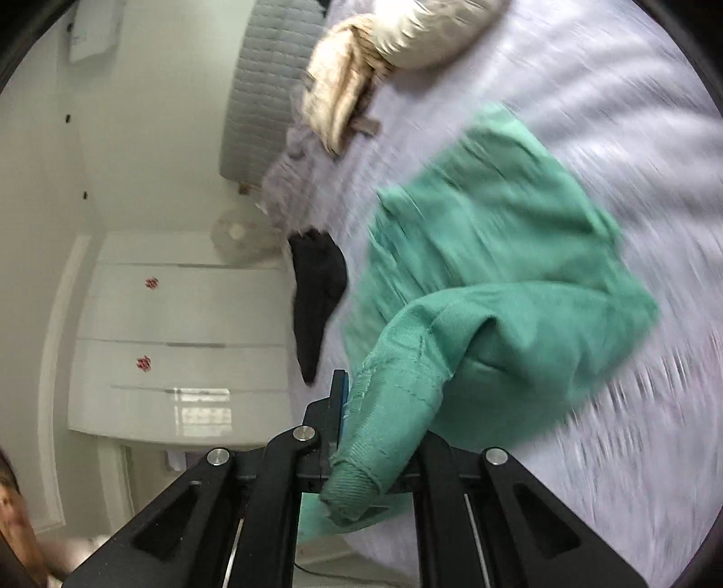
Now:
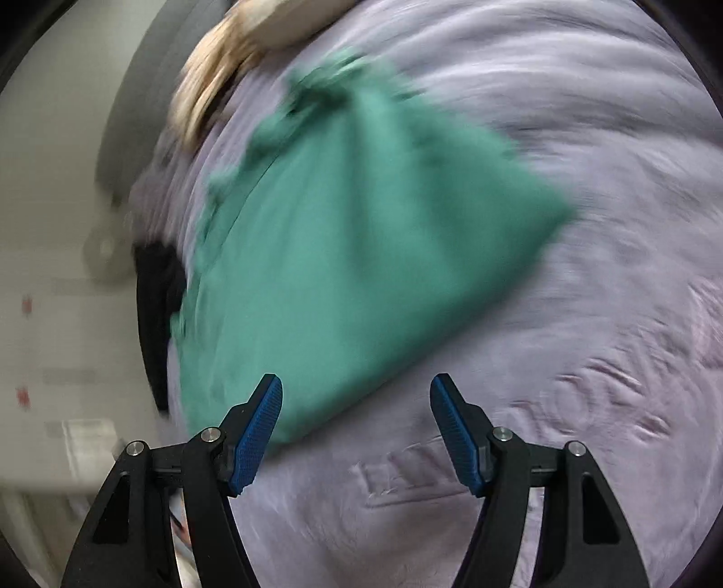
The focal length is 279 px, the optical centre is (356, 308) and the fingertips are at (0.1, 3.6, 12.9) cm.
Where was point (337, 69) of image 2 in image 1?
[488, 120]
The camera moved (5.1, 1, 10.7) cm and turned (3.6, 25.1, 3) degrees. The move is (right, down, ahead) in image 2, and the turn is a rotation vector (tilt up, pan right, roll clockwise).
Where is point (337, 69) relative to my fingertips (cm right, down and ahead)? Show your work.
In image 1: (488, 120)
Lens distortion: too large to triangulate
Depth ~ 17.2 cm
Right of the camera ~ -1.6 cm
Down from the camera ~ -20.3 cm
Offset = (right, down, depth) - fingertips = (-1.6, -20.3, 17.2) - (0.1, 3.6, 12.9) = (-1.7, -23.9, 4.3) cm
Between the fingers? no
